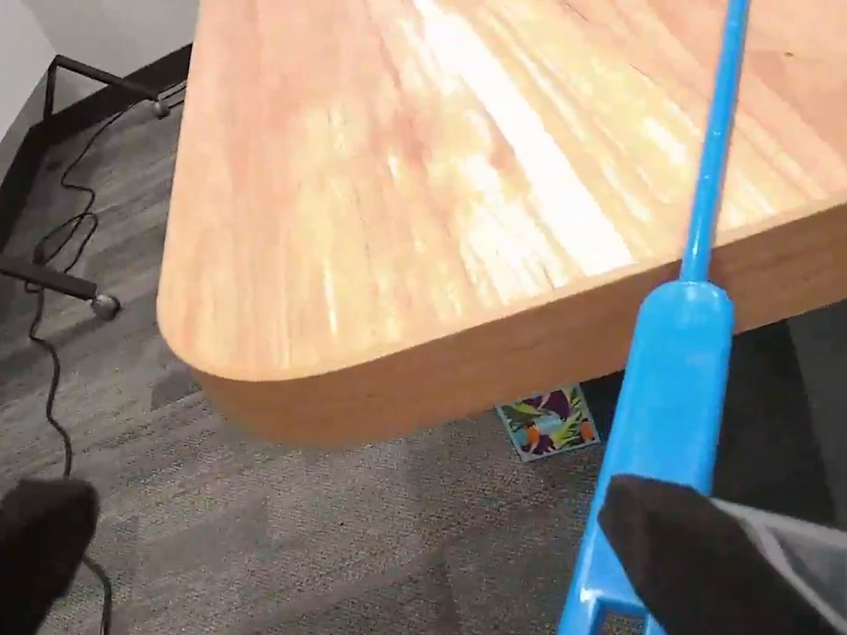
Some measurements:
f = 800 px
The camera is 5.7in above the table.
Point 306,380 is 0.0in above the table.
